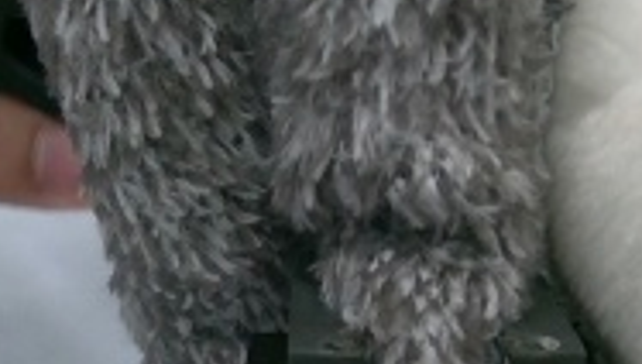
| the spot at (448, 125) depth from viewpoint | 0.079 m |
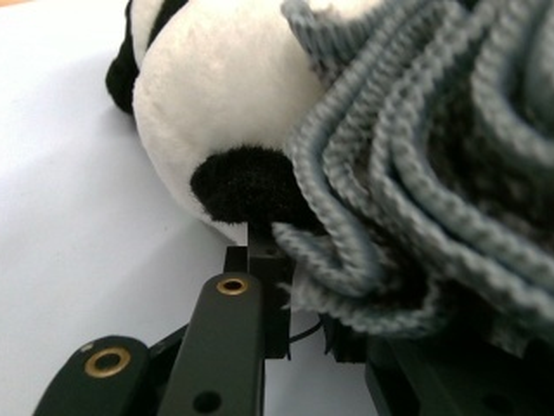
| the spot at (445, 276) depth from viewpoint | 0.065 m |
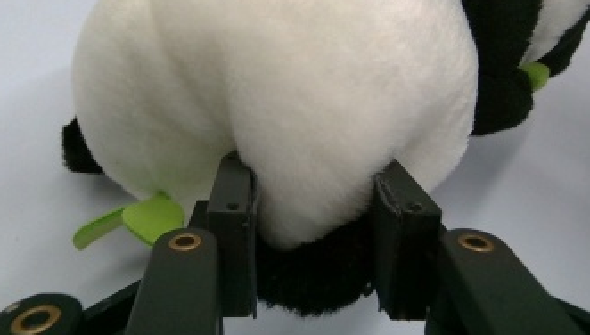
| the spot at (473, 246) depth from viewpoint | 0.072 m |
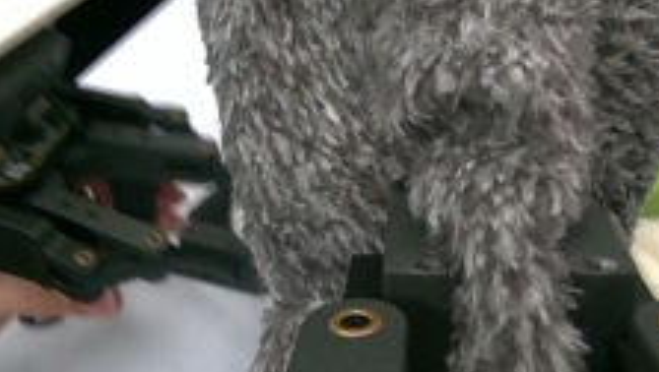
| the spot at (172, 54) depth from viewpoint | 0.499 m |
